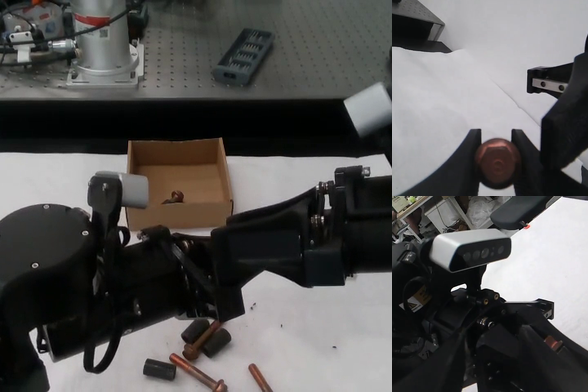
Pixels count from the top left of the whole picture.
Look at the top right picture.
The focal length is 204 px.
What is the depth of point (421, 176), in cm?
30.5
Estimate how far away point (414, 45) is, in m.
0.664
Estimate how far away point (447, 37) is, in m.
0.816
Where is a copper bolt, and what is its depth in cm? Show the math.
Location: (497, 162)
Endpoints: (477, 168), (520, 157)
Apparent size = √((520 − 477)² + (168 − 157)²) = 44 px
Real size ≈ 1.9 cm
Distance = focal length × real size / apparent size = 204 × 1.9 / 44 = 8.8 cm
